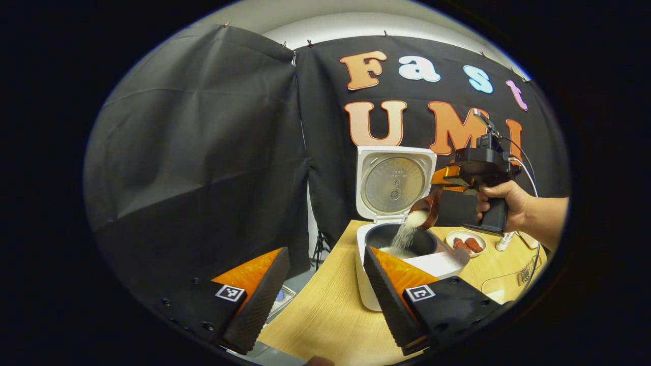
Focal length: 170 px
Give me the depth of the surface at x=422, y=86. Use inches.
22.4 inches.
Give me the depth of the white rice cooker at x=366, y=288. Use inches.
10.9 inches.
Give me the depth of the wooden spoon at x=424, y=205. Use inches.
12.9 inches.
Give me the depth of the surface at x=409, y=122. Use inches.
26.7 inches.
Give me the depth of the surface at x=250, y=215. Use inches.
26.3 inches.
